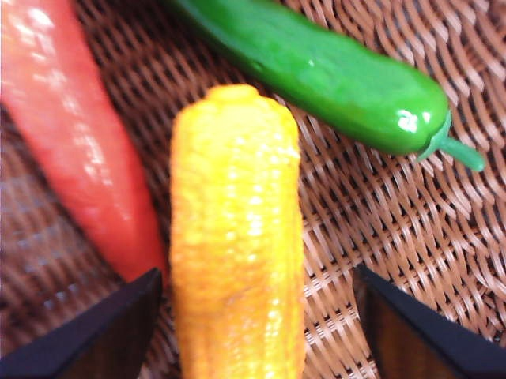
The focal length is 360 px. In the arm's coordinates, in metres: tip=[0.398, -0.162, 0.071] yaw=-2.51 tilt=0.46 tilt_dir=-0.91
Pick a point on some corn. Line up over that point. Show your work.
Corn: at (236, 237)
Where the gripper would land: (261, 276)
Gap right in the image ~ -0.007 m
Gap up in the image ~ 0.014 m
Image right, in the arm's axes = (cos(yaw), sin(yaw)) = (cos(-2.51), sin(-2.51)) = (-0.807, -0.590)
Image up, in the arm's axes = (-sin(yaw), cos(yaw)) = (0.590, -0.807)
Move = gap right * image right + gap up * image up = -0.007 * (-0.807, -0.590) + 0.014 * (0.590, -0.807) = (0.014, -0.007) m
Goal = tip + move = (0.398, -0.162) + (0.014, -0.007) = (0.412, -0.169) m
Distance to move = sqrt(0.014**2 + (-0.007)**2) = 0.016 m
Lined up to begin with (within 0.02 m)? 0.016 < 0.02, so yes
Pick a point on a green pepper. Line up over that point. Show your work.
Green pepper: at (331, 71)
Where the gripper would land: (261, 276)
Gap right in the image ~ 0.027 m
Gap up in the image ~ 0.076 m
Image right, in the arm's axes = (cos(yaw), sin(yaw)) = (cos(-2.51), sin(-2.51)) = (-0.807, -0.590)
Image up, in the arm's axes = (-sin(yaw), cos(yaw)) = (0.590, -0.807)
Move = gap right * image right + gap up * image up = 0.027 * (-0.807, -0.590) + 0.076 * (0.590, -0.807) = (0.023, -0.077) m
Goal = tip + move = (0.398, -0.162) + (0.023, -0.077) = (0.421, -0.239) m
Distance to move = sqrt(0.023**2 + (-0.077)**2) = 0.080 m
Lined up to begin with (within 0.02 m)? 0.080 >= 0.02, so no
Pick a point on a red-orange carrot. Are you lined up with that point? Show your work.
Red-orange carrot: at (71, 150)
Where the gripper would land: (261, 276)
Gap right in the image ~ -0.066 m
Gap up in the image ~ 0.045 m
Image right, in the arm's axes = (cos(yaw), sin(yaw)) = (cos(-2.51), sin(-2.51)) = (-0.807, -0.590)
Image up, in the arm's axes = (-sin(yaw), cos(yaw)) = (0.590, -0.807)
Move = gap right * image right + gap up * image up = -0.066 * (-0.807, -0.590) + 0.045 * (0.590, -0.807) = (0.080, 0.003) m
Goal = tip + move = (0.398, -0.162) + (0.080, 0.003) = (0.478, -0.159) m
Distance to move = sqrt(0.080**2 + 0.003**2) = 0.080 m
Lined up (within 0.02 m)? 0.080 >= 0.02, so no
